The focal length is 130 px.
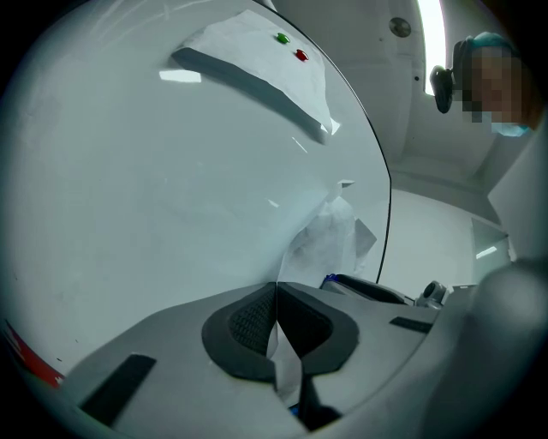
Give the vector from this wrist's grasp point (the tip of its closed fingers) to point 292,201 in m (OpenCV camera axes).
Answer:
(0.008, -0.070, 0.008)

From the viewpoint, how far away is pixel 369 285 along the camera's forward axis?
5.30 inches

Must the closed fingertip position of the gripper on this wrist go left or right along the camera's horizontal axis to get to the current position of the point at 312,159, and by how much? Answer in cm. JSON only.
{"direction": "right", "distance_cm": 3.4}

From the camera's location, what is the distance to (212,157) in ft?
0.257

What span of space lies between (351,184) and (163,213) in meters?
0.240

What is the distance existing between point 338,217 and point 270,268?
0.347ft

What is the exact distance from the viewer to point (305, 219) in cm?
13.0

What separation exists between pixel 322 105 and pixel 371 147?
0.864 feet

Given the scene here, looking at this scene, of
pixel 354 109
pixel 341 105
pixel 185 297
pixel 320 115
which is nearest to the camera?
pixel 185 297

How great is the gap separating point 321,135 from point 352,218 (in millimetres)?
123

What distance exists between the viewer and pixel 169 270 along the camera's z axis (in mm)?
63

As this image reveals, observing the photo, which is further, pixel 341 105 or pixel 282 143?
pixel 341 105

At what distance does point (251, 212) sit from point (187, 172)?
51mm

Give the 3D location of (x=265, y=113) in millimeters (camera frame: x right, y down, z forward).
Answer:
(-9, -99, 101)

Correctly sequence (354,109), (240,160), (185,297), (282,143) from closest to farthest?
(185,297) → (240,160) → (282,143) → (354,109)

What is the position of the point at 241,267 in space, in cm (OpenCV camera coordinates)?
(-2.5, 3.6, 9.0)

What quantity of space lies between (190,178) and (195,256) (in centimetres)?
4.9

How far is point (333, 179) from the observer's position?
0.527 feet

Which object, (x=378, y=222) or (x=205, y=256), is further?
(x=378, y=222)

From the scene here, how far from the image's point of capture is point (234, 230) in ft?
0.288

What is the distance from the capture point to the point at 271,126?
0.105 metres

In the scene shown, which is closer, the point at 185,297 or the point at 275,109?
the point at 185,297

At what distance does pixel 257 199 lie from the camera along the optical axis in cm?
9.8

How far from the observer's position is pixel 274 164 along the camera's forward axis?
10.7cm

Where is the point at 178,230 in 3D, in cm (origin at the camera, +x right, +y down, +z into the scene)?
(-5.8, 0.7, 6.7)

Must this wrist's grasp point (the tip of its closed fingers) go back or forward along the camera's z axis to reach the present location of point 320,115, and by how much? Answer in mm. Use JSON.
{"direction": "forward", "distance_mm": 25}

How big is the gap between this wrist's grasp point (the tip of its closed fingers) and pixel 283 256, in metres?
0.020
